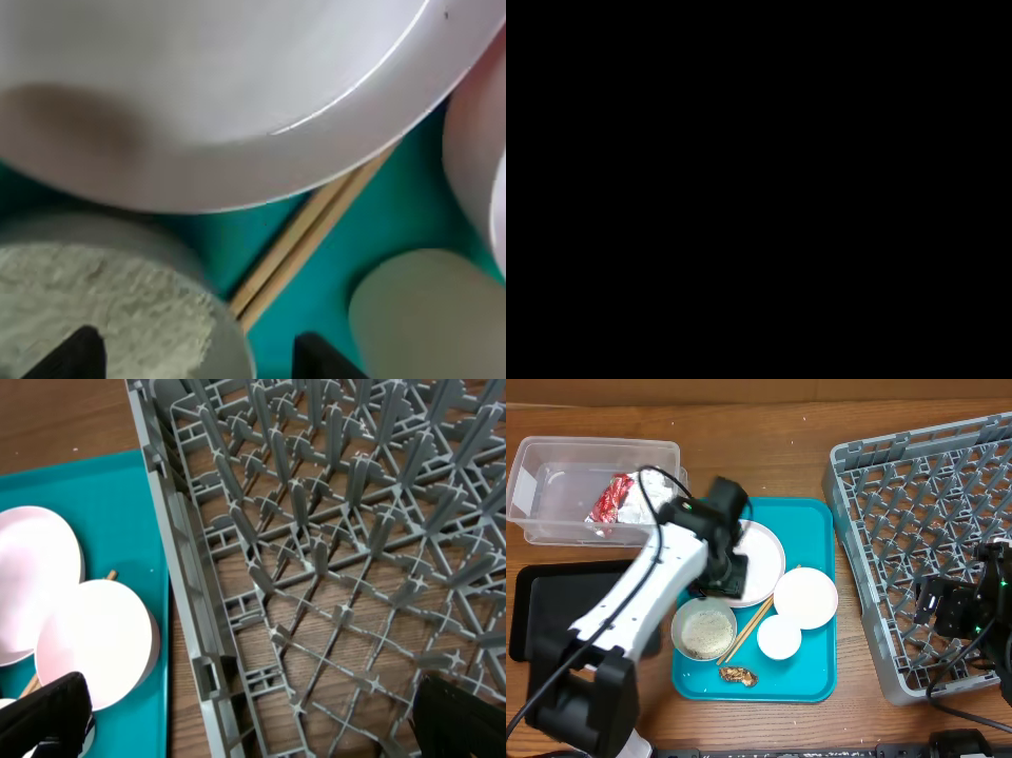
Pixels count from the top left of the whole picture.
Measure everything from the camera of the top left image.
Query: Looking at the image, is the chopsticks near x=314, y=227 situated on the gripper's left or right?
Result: Right.
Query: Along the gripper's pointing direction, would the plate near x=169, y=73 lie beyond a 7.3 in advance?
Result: No.
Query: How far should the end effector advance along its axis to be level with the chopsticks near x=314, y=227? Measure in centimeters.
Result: 8.8 cm.
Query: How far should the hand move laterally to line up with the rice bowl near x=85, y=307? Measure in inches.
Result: 1.8 in to the left.
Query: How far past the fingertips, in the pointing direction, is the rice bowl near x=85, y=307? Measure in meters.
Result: 0.078 m.
